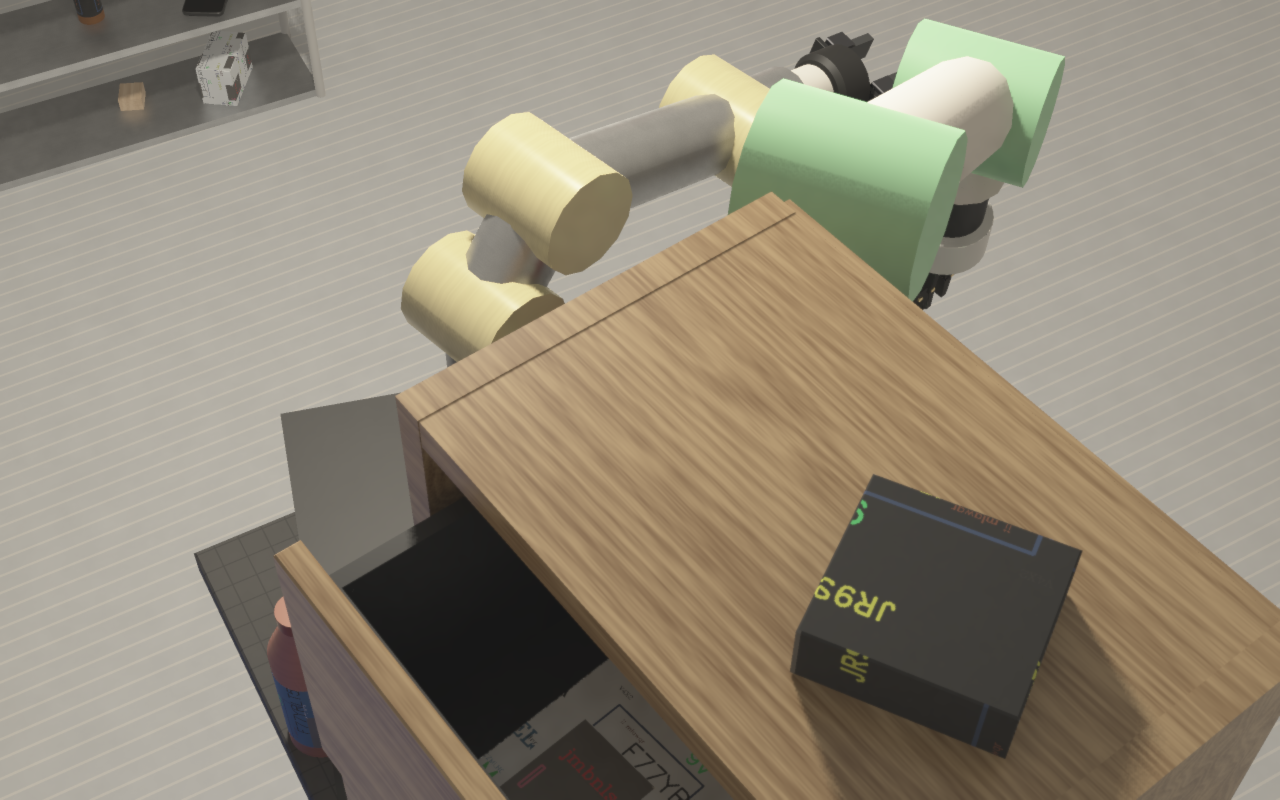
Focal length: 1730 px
**Which has the larger distance to the camera, the surface at column 870, row 95 or the surface at column 457, row 300?**
The surface at column 870, row 95.

**Which one's further back, the surface at column 1252, row 572 or the box at column 935, row 614?**
The surface at column 1252, row 572.

**Which object, the surface at column 259, row 724 or the surface at column 438, row 339, has more distance to the camera?**
The surface at column 259, row 724.

**Give the depth of the surface at column 439, row 395 relative to the camera.**
67 centimeters.

**How far away does the surface at column 224, row 347 sit from the point where this was shot?**
274 centimeters.

**What's the 3D distance the box at column 935, row 614 to the surface at column 870, row 95?**
112 centimeters.

**How far is the surface at column 259, row 724 to the surface at column 224, row 347?**
69 centimeters.

